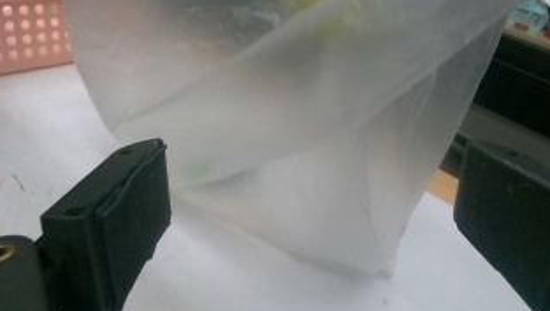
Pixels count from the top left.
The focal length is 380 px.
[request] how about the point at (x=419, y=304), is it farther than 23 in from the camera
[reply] nope
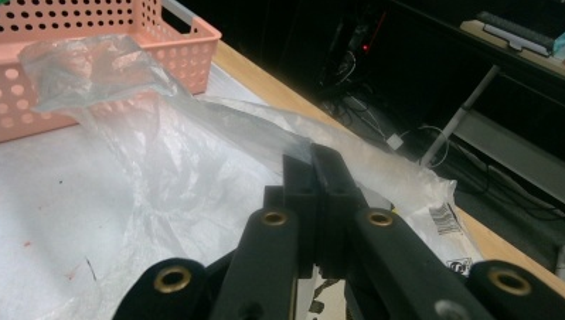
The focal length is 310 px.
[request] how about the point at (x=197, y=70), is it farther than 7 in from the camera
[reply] yep
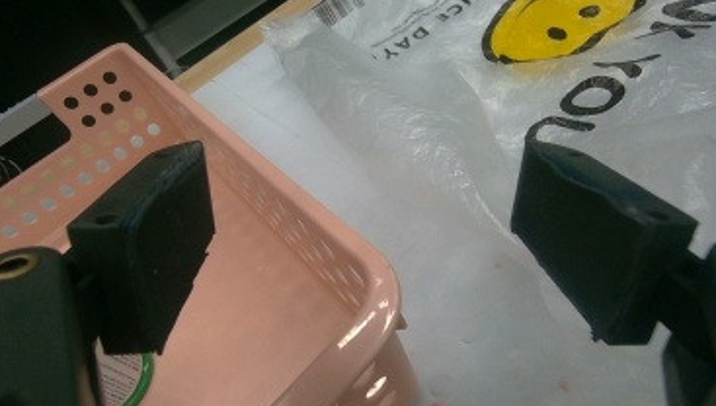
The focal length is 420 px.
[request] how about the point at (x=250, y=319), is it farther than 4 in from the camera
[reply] yep
